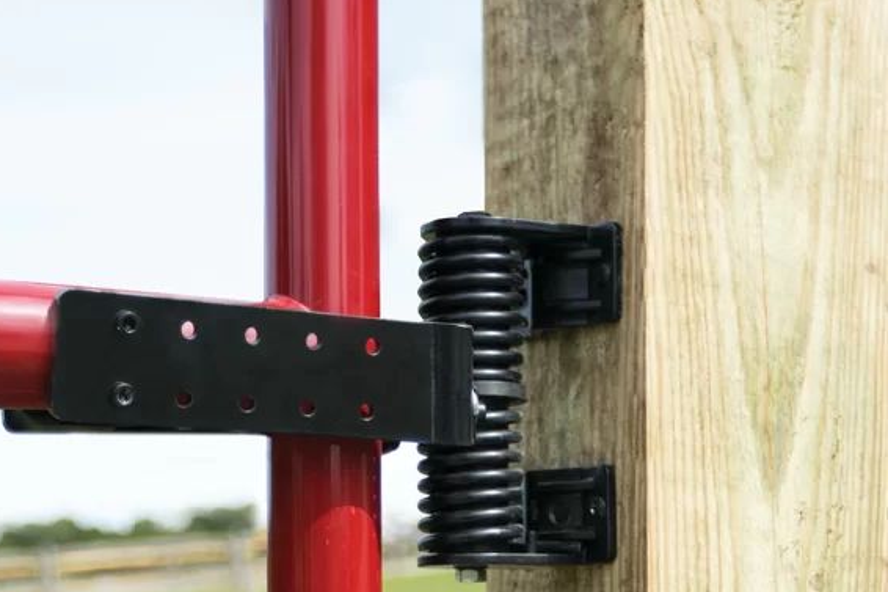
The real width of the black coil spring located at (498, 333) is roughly 51 mm.
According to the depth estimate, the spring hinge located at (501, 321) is 1160 mm from the camera.
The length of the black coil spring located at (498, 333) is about 160 mm.
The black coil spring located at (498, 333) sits 1157 mm from the camera.
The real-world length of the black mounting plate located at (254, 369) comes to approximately 171 mm.
